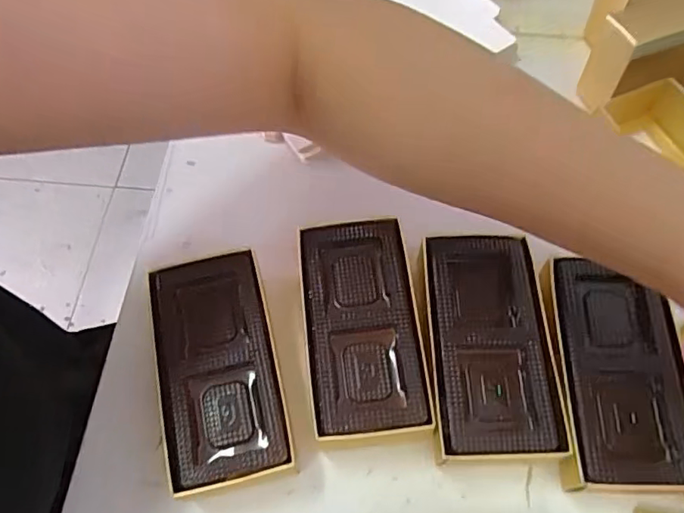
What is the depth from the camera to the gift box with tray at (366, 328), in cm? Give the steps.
Edge pixels: (349, 223), (375, 436)
Physical size parallel to the image plane ≈ 11.1 cm
Size in pixels = √((375 − 349)² + (436 − 223)²) = 215 px
Focal length ≈ 540 px
Distance from the camera = focal length × physical size ÷ size in pixels = 540 × 11.1 ÷ 215 = 27.9 cm
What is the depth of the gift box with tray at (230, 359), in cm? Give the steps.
Edge pixels: (194, 261), (233, 484)
Physical size parallel to the image plane ≈ 11.4 cm
Size in pixels = √((233 − 194)² + (484 − 261)²) = 226 px
Distance from the camera = focal length × physical size ÷ size in pixels = 540 × 11.4 ÷ 226 = 27.2 cm
